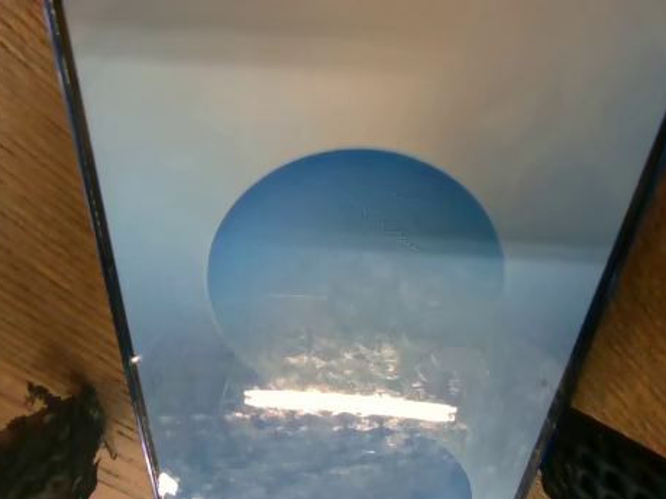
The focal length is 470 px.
- Report the horizontal and vertical correction that brings the gripper in line with the phone seen at (371, 164).
- Right 0.007m / up 0.055m
- At what distance from the camera does the phone seen at (371, 164) appear?
- 0.066m
